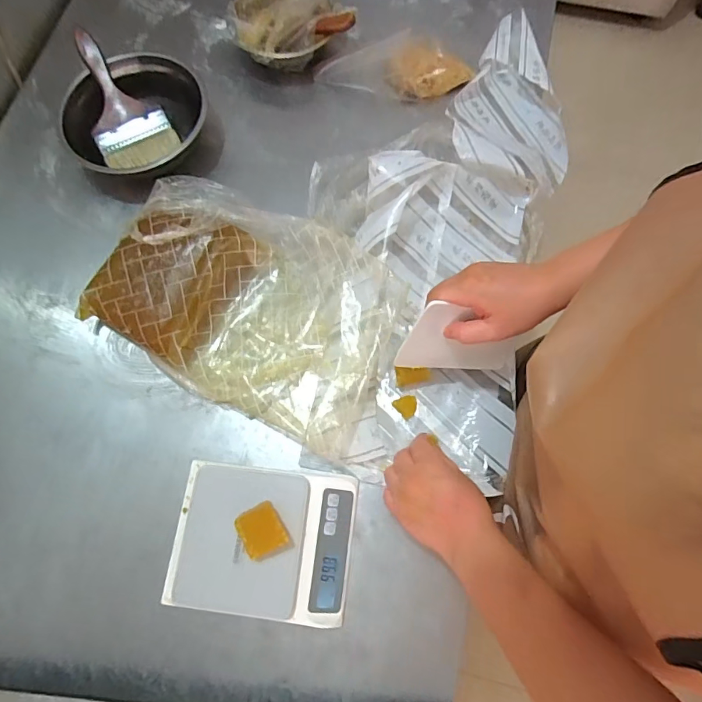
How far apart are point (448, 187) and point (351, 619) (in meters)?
0.53

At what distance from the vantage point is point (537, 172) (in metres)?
0.60

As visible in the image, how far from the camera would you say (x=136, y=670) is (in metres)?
0.47

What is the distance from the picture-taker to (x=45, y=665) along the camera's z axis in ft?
1.54

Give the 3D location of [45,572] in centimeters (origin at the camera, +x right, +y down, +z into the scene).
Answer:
(-33.1, 23.9, 48.9)

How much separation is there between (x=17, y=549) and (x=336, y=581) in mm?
351

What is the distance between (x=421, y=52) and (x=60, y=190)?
1.822ft

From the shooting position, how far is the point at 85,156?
2.016 ft

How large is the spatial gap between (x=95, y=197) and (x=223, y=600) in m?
0.56

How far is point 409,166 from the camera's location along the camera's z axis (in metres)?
0.56

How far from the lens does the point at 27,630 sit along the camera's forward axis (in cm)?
47.7

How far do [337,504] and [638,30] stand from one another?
2098 millimetres

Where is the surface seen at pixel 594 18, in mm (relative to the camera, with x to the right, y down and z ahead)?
(888, -1214, 1653)

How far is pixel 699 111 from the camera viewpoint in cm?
172.8

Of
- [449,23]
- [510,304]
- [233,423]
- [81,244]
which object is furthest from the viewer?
[449,23]

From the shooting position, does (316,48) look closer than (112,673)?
No

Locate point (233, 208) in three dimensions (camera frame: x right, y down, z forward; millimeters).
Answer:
(-145, -176, 558)

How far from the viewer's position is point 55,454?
1.726ft

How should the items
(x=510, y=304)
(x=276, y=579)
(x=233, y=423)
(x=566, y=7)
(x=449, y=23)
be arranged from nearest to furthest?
(x=510, y=304) → (x=276, y=579) → (x=233, y=423) → (x=449, y=23) → (x=566, y=7)

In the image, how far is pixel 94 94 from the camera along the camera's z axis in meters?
0.64

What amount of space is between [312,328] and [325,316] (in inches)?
0.89

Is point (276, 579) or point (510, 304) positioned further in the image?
point (276, 579)
